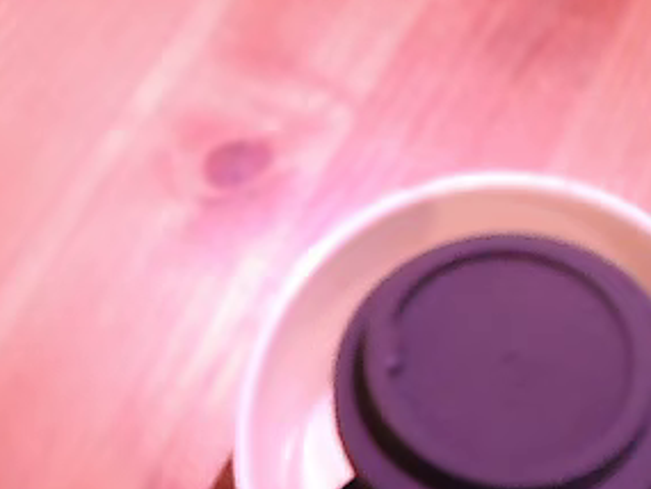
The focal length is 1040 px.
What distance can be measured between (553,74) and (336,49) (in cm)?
5.4

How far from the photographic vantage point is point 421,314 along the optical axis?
4.20 inches

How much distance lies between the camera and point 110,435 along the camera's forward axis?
223 mm

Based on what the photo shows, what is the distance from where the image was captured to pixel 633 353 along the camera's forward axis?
0.102m

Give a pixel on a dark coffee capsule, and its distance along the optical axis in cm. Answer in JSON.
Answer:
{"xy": [508, 391], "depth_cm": 10.1}

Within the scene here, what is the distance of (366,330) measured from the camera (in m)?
0.106

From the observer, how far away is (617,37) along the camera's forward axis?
0.259 m

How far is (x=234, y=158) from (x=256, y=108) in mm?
14

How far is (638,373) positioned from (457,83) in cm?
16.0

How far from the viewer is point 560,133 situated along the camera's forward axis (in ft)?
0.821

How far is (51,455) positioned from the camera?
221 mm

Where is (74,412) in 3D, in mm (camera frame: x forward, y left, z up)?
(224, 51, -35)

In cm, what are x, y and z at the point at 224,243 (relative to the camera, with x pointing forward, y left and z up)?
(23.7, 2.2, 0.0)

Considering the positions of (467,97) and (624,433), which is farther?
(467,97)

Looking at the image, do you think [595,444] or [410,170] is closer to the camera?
[595,444]

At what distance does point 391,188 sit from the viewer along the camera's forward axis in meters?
0.243

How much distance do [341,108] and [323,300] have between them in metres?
0.094

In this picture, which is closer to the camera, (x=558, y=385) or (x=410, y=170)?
(x=558, y=385)

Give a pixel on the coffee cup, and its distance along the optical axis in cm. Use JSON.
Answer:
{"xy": [512, 449], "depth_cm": 9.8}

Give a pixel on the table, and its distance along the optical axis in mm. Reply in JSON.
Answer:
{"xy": [67, 149], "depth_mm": 240}
